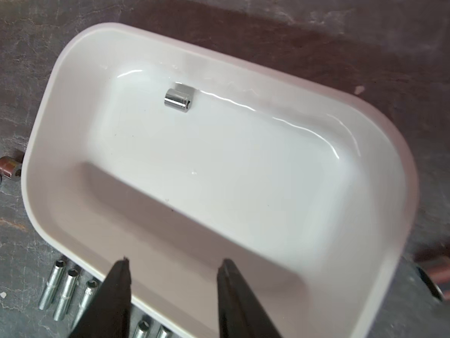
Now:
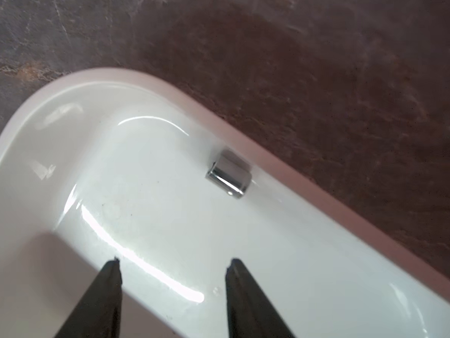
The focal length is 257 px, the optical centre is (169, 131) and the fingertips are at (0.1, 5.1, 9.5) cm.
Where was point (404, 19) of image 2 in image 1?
out of view
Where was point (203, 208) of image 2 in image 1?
[167, 123]
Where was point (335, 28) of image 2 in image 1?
out of view
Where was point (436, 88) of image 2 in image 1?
[294, 3]
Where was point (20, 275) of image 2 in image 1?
[71, 187]
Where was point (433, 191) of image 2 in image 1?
[313, 63]
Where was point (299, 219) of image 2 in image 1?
[228, 111]
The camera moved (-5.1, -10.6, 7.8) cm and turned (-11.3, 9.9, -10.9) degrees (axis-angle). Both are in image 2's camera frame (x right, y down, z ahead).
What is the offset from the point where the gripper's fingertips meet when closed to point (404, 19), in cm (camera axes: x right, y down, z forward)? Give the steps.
Same point in image 1: out of view, so can't triangulate
Estimated depth ≈ 13.6 cm
Right of the camera ≈ 12.5 cm
Down from the camera ≈ -5.6 cm
From the fingertips = (right, down, depth) - fingertips = (12.5, -5.6, 13.6) - (0.1, 5.1, 9.5) = (12.4, -10.7, 4.1) cm
Would closing now pinch that exact spot? no
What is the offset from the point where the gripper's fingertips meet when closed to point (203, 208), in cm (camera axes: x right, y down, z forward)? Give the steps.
Same point in image 1: (167, 123)
Lens distortion: small
Corrected for the turn = (167, 123) rotated by (11.3, -9.9, 10.9) degrees = (128, 66)
Parallax in y = 66 - 208 = -142 px
Pixels from centre = 66 - 131 = -65 px
Depth = (focal length × move down - pixels from centre × move ahead) / parallax = (257 × (-10.6) - (-65) × 7.8) / (-142) = (-2724.2 - (-507)) / (-142) = -2217.2 / (-142) = 15.6 cm
Right of the camera ≈ 2.0 cm
Down from the camera ≈ 4.3 cm
From the fingertips = (right, down, depth) - fingertips = (2.0, 4.3, 15.6) - (0.1, 5.1, 9.5) = (1.9, -0.8, 6.1) cm
Would closing now pinch that exact spot? no
